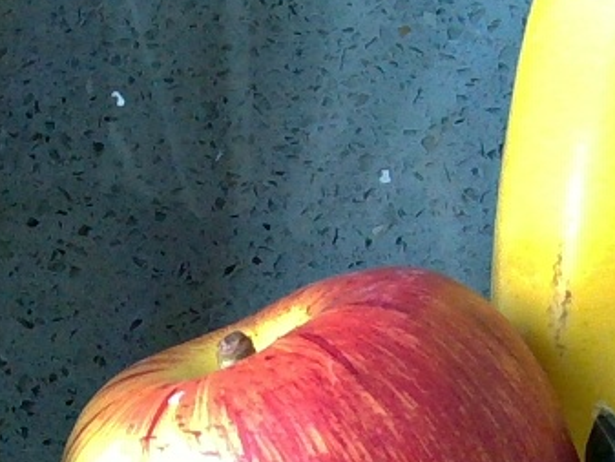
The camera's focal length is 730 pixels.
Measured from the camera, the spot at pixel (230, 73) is 17 centimetres away.
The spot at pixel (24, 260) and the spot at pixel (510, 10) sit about 12 centimetres from each other.
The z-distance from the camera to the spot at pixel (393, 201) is 16 centimetres.
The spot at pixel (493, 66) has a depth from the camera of 17 centimetres.
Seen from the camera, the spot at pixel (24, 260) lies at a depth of 16 centimetres.
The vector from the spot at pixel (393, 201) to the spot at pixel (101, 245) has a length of 6 centimetres.
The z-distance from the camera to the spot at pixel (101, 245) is 16 centimetres.
